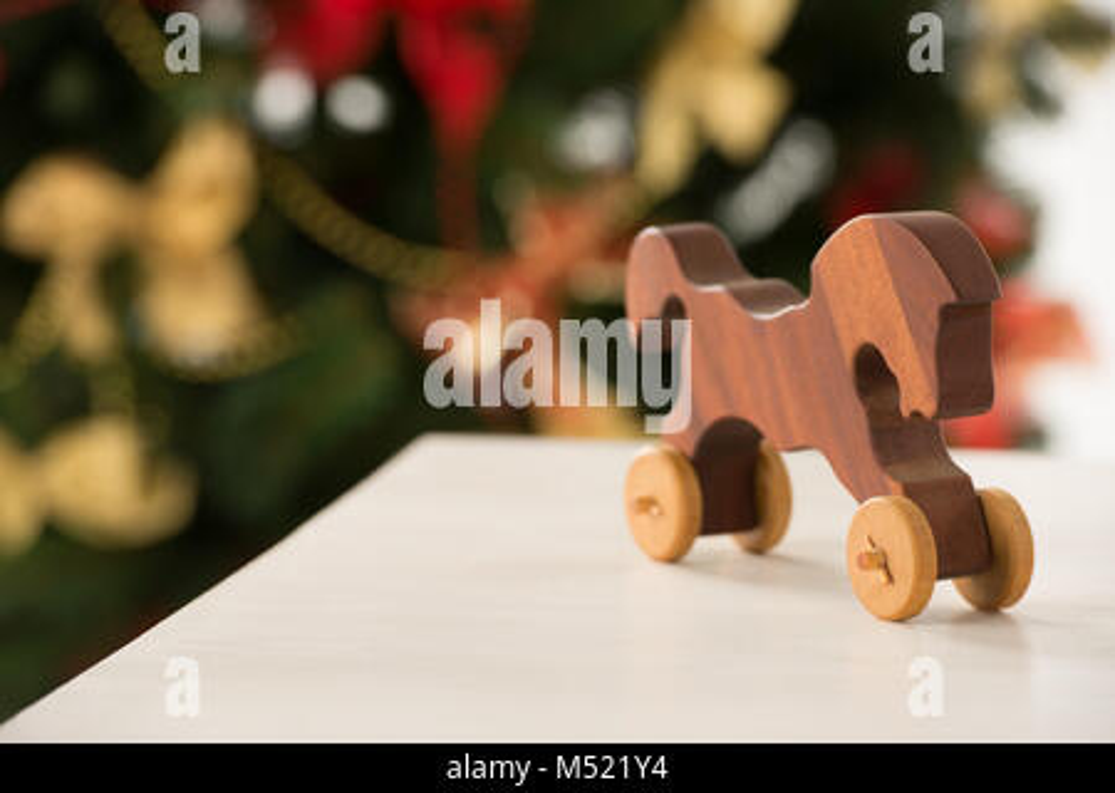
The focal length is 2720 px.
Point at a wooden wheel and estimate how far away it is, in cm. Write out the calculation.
Position in the image: (890, 558)
Opposite edges: (885, 496), (898, 620)
Apparent span = √((898 - 885)² + (620 - 496)²) = 125 px
Actual span ≈ 3.3 cm
Depth = focal length × actual span / apparent span = 2720 × 3.3 / 125 = 71.8 cm
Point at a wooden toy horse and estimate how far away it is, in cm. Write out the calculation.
Position in the image: (833, 402)
Opposite edges: (650, 229), (1027, 586)
Apparent span = √((1027 - 650)² + (586 - 229)²) = 519 px
Actual span ≈ 14.0 cm
Depth = focal length × actual span / apparent span = 2720 × 14.0 / 519 = 73.4 cm
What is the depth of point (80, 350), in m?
1.068
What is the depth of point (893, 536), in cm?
71.7
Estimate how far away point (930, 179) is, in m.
1.093
